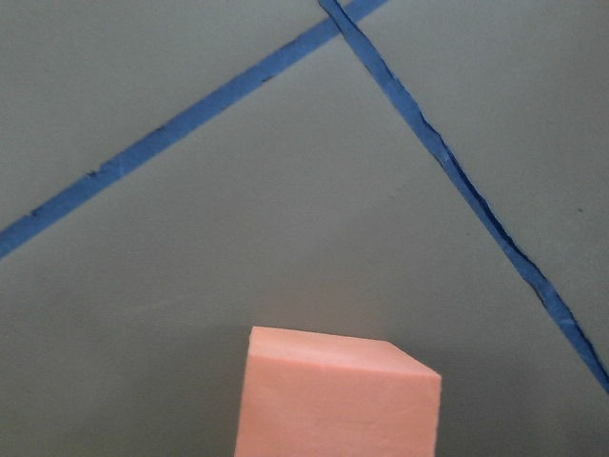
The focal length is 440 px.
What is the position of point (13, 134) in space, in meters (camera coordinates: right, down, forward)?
(-0.127, -0.042, 0.192)

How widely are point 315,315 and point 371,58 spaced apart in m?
0.124

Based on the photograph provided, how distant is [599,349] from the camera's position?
0.210 meters

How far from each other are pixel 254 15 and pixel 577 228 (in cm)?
18.6

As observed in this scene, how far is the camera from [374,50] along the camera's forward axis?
21.2 centimetres

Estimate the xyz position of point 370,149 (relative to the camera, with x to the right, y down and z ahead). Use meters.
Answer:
(0.031, -0.038, 0.208)

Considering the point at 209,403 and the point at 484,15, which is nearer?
the point at 209,403

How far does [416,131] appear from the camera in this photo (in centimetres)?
21.1

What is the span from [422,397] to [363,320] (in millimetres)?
66

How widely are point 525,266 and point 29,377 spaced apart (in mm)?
226

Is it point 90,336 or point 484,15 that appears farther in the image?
point 484,15

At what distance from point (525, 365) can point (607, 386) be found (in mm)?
42

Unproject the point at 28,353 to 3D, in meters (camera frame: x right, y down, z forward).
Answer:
(-0.117, 0.052, 0.186)

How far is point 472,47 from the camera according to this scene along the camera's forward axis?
0.719 ft

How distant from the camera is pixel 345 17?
0.212 metres

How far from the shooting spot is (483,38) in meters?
0.220

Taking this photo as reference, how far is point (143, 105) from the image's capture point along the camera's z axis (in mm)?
199

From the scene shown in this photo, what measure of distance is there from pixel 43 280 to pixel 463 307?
0.614ft

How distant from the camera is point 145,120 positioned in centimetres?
19.9

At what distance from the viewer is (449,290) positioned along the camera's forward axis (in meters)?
0.206

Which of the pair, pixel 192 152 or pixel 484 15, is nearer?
pixel 192 152
